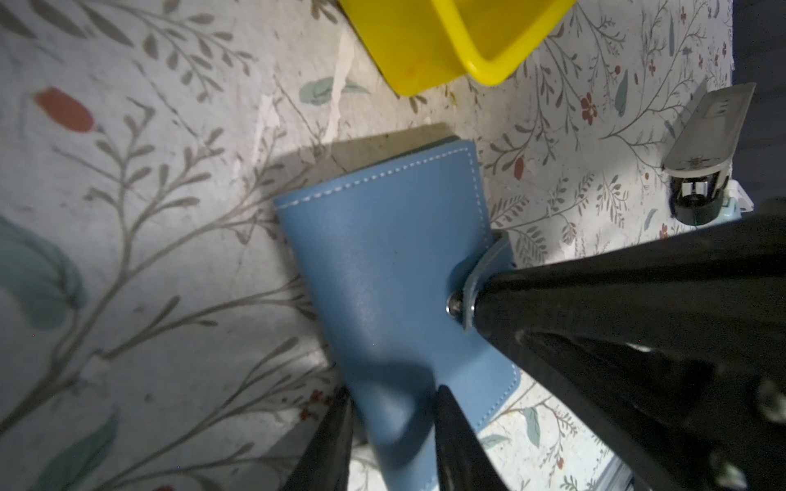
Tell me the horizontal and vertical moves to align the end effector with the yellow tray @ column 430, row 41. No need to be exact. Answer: 0.01 m right, then 0.10 m up.
